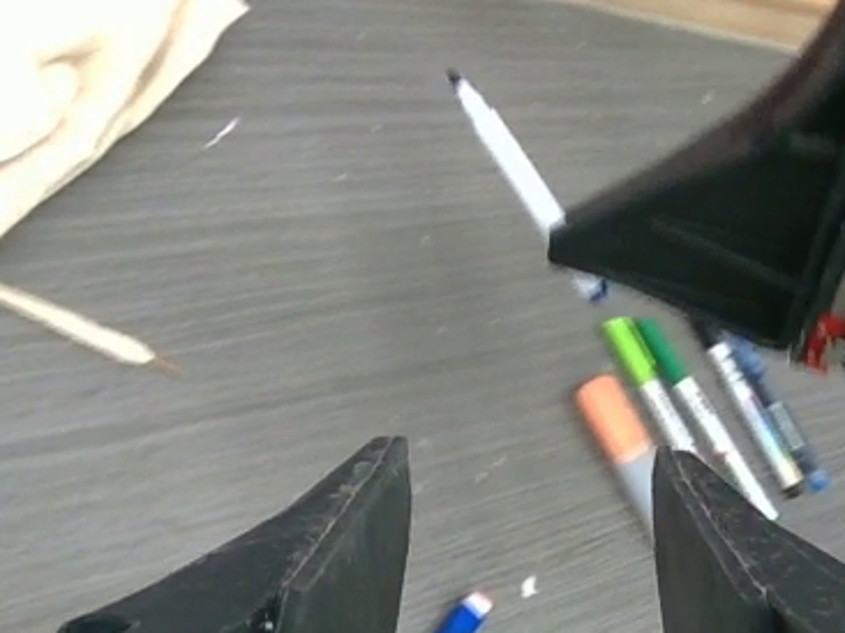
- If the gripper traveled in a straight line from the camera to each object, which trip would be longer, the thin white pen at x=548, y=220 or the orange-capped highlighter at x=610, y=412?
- the orange-capped highlighter
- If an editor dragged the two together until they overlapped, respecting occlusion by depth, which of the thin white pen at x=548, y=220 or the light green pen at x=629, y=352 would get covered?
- the light green pen
